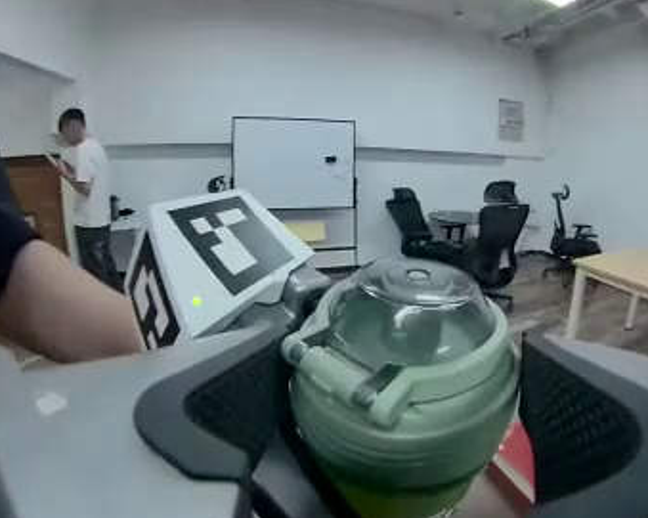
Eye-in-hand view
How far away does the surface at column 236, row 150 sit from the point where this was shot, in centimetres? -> Estimated at 279.4 cm.
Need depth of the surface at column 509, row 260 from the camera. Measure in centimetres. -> Roughly 204.4 cm.
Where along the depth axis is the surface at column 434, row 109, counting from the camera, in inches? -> Roughly 114.0 in from the viewpoint.
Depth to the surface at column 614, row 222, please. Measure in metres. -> Maybe 2.231 m.
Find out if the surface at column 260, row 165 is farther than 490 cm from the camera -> no
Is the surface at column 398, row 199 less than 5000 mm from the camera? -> yes
